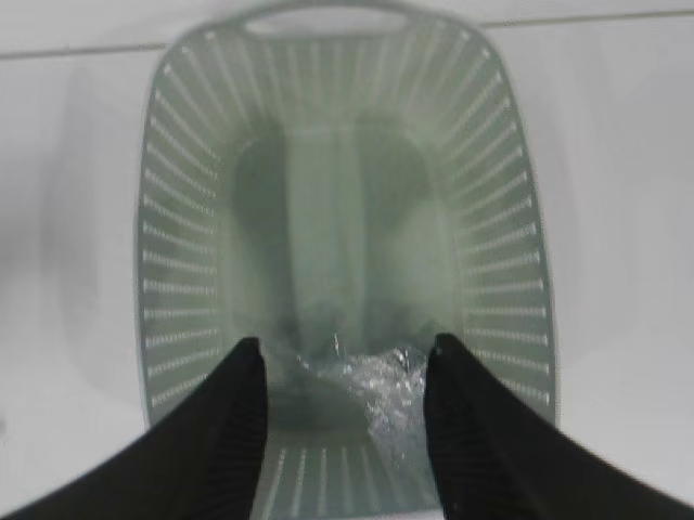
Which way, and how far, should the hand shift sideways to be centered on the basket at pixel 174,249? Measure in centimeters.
Left by 7.3cm
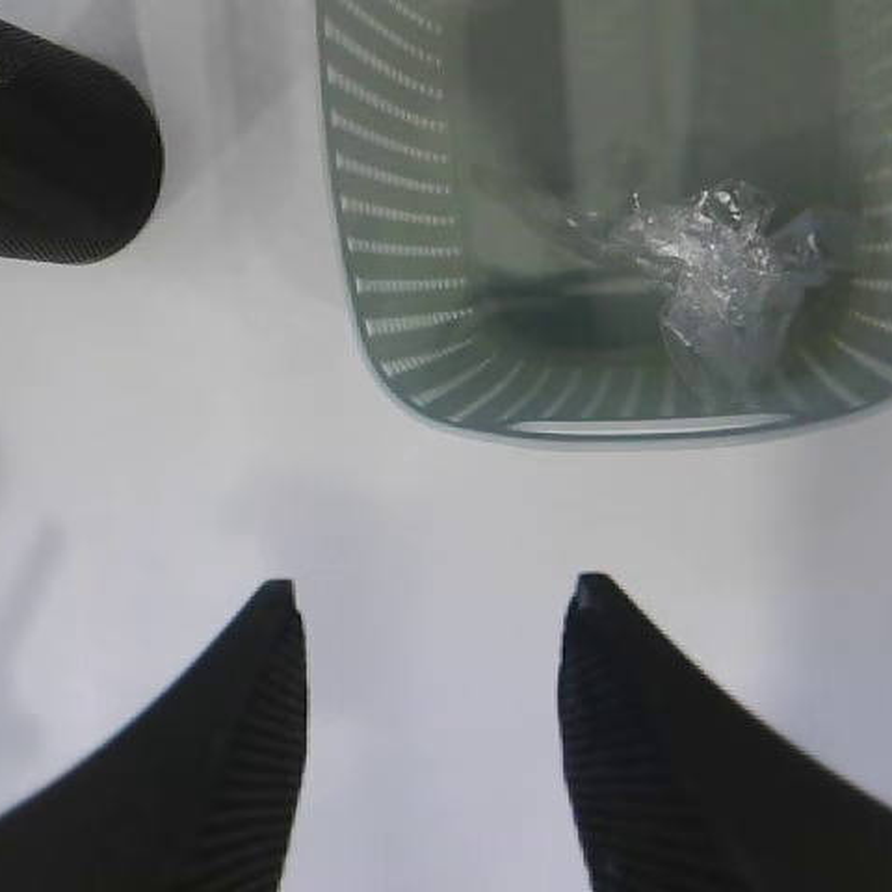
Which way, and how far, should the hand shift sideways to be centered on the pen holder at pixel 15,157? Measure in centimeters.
Left by 12.3cm
